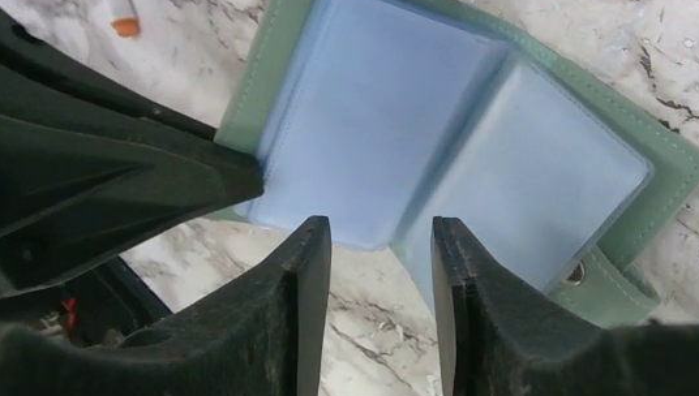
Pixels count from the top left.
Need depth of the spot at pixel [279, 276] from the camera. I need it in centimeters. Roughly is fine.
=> ~10 centimeters.
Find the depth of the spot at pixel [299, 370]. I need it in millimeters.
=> ~98 millimeters.
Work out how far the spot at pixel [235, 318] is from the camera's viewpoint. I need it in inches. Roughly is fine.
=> ~3 inches.
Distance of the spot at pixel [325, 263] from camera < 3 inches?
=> No.
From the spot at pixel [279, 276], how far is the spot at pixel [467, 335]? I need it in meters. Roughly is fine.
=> ~0.04 meters.
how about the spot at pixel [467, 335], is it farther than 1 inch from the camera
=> Yes.
